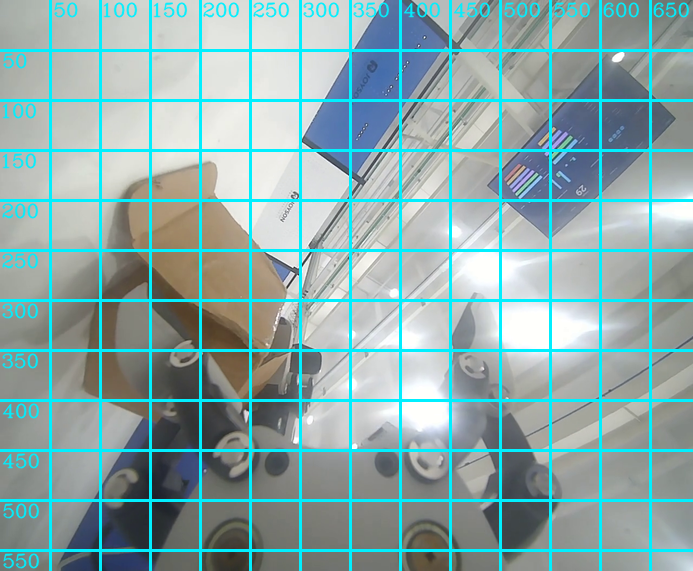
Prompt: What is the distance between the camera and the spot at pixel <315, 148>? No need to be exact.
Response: 9 feet.

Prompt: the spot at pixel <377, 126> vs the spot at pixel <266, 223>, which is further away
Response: The spot at pixel <266, 223>.

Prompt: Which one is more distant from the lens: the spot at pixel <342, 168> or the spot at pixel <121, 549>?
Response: The spot at pixel <342, 168>.

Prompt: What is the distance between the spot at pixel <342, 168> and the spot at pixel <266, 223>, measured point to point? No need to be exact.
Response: 4 feet.

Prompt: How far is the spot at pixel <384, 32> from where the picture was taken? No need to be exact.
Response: 7 feet.

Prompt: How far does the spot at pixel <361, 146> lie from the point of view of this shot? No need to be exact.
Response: 9 feet.

